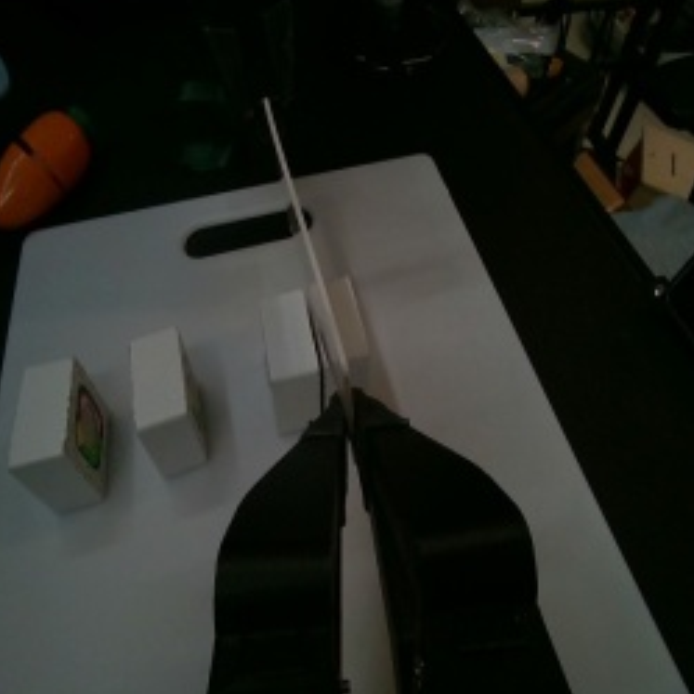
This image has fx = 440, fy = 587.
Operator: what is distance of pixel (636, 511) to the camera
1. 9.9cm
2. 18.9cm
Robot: 2.
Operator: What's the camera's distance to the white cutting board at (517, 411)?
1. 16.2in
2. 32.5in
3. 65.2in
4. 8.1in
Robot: 4.
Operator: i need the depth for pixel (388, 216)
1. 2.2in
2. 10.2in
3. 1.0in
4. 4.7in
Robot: 2.
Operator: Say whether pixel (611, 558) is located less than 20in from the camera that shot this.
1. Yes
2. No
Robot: 1.
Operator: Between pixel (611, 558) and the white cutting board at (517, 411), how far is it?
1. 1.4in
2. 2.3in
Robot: 2.
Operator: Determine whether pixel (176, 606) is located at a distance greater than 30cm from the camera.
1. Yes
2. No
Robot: 2.
